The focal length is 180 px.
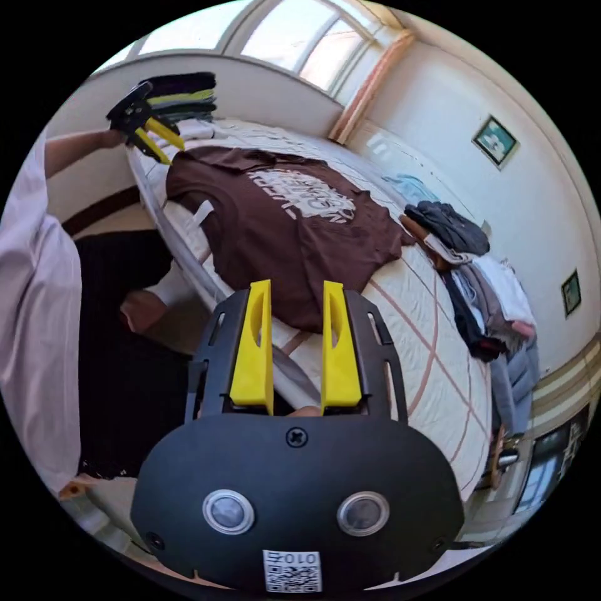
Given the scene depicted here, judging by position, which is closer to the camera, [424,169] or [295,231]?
[295,231]

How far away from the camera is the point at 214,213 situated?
0.765 feet

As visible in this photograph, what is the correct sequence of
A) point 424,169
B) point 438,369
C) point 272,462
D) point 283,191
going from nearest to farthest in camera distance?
1. point 272,462
2. point 438,369
3. point 283,191
4. point 424,169

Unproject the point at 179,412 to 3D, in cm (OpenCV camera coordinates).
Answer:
(-16.2, 14.2, 17.7)

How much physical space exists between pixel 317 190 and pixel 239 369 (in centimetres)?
43.7

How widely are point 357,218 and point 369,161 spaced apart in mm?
2065

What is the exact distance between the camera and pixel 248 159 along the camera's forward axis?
1.088 ft

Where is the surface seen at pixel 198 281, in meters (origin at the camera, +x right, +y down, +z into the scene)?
(-0.178, -0.043, 0.272)

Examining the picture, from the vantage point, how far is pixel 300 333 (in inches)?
8.62

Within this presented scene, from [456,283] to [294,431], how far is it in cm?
67.5

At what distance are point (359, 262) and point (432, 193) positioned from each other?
206.1 centimetres

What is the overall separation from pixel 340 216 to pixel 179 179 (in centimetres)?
33.8

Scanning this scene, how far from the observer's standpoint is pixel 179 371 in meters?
0.217

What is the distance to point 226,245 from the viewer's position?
0.223 m

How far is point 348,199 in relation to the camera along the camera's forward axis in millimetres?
417

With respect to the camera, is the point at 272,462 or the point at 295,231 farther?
the point at 295,231

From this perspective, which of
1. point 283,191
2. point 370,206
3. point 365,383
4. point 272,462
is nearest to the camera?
point 272,462

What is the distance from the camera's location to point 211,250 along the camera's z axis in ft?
0.773

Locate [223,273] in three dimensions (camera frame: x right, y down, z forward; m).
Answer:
(-0.104, -0.044, 0.220)

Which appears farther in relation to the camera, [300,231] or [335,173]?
[335,173]

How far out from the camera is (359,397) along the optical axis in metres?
0.060

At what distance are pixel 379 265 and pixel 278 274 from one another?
17.9 cm

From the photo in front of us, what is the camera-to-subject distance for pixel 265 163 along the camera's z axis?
1.133 feet
